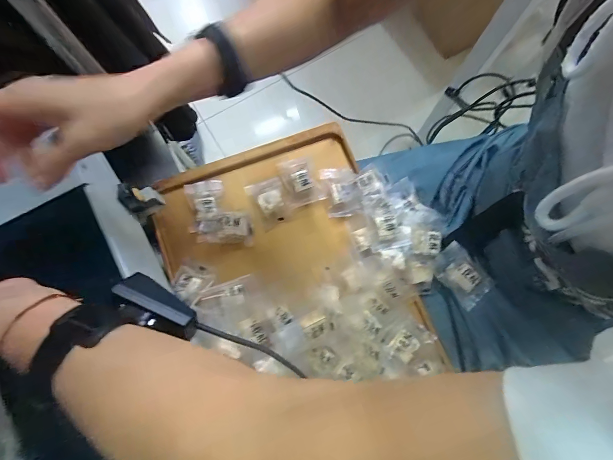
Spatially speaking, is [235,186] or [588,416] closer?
[588,416]

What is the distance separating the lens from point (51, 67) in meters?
0.327

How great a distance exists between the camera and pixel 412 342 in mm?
390

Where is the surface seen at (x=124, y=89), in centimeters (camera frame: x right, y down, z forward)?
(-13.5, -10.5, 22.6)

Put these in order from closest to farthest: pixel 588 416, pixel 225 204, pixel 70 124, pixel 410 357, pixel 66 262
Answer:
pixel 588 416
pixel 70 124
pixel 66 262
pixel 410 357
pixel 225 204

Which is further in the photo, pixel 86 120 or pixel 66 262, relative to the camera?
pixel 66 262

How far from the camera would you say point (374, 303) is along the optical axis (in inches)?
15.25

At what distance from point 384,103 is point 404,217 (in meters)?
0.308

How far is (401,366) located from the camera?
14.81 inches

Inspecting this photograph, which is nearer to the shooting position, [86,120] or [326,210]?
[86,120]

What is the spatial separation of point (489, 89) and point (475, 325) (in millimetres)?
439

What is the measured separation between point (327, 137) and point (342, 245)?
17.4 centimetres

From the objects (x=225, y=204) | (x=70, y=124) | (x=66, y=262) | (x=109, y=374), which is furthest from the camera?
(x=225, y=204)

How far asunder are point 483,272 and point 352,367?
20.6cm

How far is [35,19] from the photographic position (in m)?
0.284

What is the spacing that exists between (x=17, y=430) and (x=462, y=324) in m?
0.477

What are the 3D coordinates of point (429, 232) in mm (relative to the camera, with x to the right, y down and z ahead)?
(165, 4, 409)

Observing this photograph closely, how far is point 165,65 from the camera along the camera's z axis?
0.238 m

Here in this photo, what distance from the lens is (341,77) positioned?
1.774 feet

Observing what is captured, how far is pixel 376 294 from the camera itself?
391mm

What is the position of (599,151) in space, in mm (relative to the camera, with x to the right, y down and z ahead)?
(163, -44, 169)

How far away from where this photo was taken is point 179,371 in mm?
171

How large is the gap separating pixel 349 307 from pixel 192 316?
211mm
